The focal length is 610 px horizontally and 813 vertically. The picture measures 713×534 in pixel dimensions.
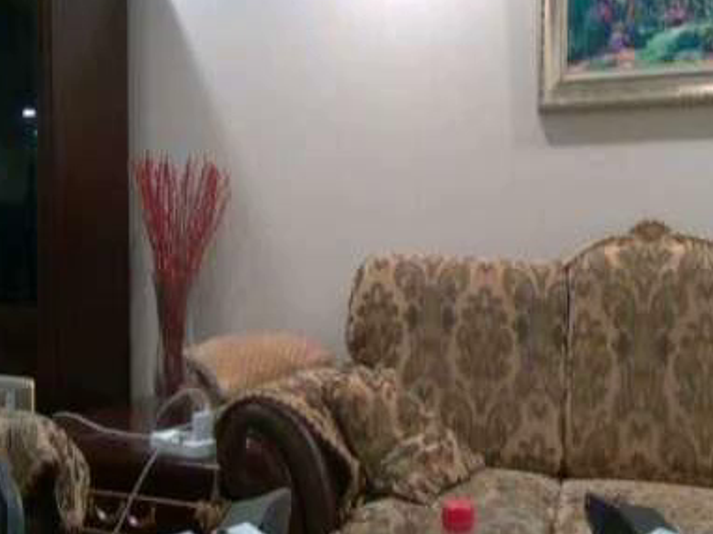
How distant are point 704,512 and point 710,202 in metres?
0.947

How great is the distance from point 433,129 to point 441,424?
94.0cm

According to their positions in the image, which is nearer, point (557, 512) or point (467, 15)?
point (557, 512)

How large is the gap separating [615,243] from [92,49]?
214.4 cm

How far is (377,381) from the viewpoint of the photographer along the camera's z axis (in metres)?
1.717

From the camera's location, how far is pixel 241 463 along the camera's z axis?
5.096ft

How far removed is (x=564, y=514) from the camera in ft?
4.746

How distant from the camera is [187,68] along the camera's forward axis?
2741 mm

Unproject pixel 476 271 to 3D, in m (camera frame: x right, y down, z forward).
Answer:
(0.397, 0.013, 1.990)

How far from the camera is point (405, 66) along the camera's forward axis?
238.7cm

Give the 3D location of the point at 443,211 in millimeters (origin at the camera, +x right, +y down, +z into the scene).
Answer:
(331, -155, 2321)

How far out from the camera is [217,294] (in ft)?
8.726

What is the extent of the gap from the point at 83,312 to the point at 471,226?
160.1 centimetres

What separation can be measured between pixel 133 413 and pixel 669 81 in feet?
6.936

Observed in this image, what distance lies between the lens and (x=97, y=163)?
8.673ft

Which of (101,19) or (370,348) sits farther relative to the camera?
(101,19)

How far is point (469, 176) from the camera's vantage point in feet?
7.511

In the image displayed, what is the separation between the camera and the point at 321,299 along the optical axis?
248.6 centimetres

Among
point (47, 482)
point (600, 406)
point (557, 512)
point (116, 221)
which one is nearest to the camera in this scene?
point (47, 482)

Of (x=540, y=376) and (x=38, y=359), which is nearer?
(x=540, y=376)

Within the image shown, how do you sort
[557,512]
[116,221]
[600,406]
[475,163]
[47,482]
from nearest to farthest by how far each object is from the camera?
[47,482]
[557,512]
[600,406]
[475,163]
[116,221]

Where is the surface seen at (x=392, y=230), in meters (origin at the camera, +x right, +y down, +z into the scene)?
(0.143, -0.104, 2.389)

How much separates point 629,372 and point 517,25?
3.433ft
